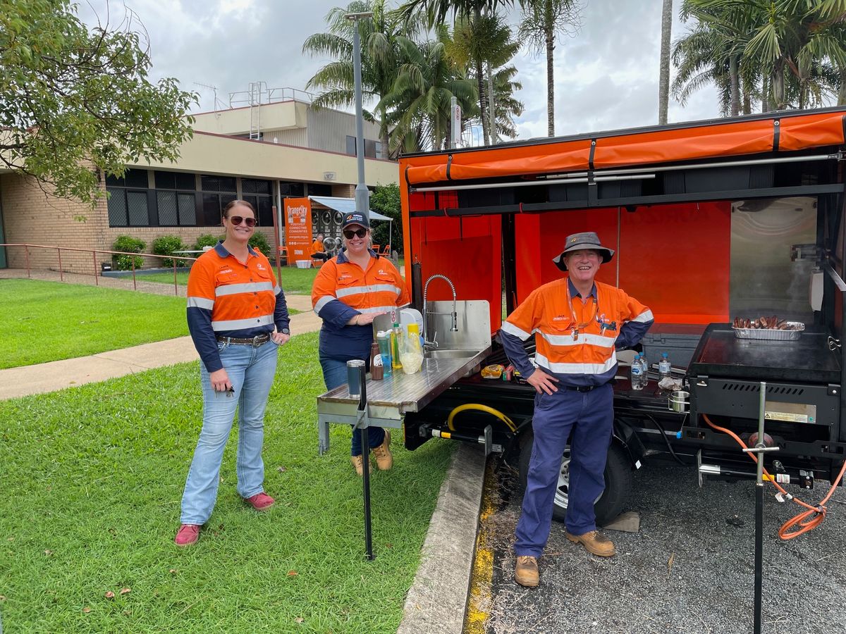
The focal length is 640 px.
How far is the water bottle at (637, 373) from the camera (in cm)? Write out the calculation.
Edges: (636, 352), (636, 390)
Real size ≈ 27.4 cm
Size in pixels = 390 - 352 = 38 px
Distance = focal length · real size / size in pixels = 640 · 27.4 / 38 = 461.5 cm
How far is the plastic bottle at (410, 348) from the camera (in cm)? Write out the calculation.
Edges: (407, 324), (414, 373)
Real size ≈ 32.1 cm
Size in pixels = √((414 - 407)² + (373 - 324)²) = 49 px
Distance = focal length · real size / size in pixels = 640 · 32.1 / 49 = 419.3 cm
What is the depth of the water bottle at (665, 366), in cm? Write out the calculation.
Edges: (664, 352), (664, 377)
Real size ≈ 19.0 cm
Size in pixels = 377 - 352 = 25 px
Distance = focal length · real size / size in pixels = 640 · 19.0 / 25 = 486.4 cm
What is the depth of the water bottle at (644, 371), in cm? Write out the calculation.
Edges: (642, 351), (646, 386)
Real size ≈ 25.6 cm
Size in pixels = √((646 - 642)² + (386 - 351)²) = 35 px
Distance = focal length · real size / size in pixels = 640 · 25.6 / 35 = 468.1 cm
